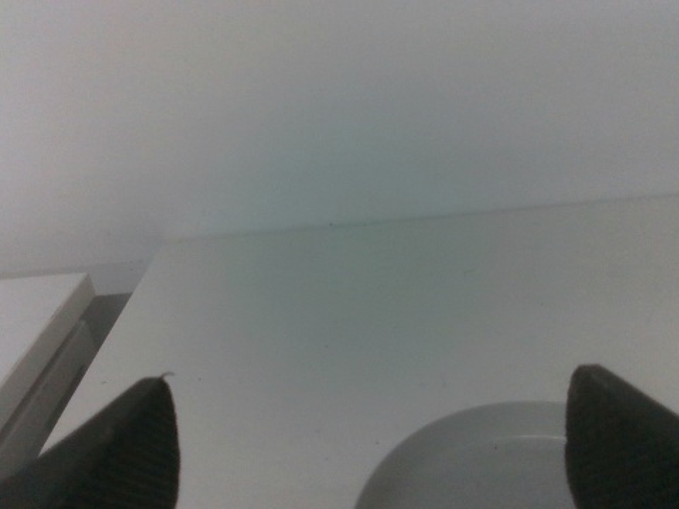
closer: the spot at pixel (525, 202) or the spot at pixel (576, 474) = spot at pixel (576, 474)
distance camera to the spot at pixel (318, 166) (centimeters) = 63
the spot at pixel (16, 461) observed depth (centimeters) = 47
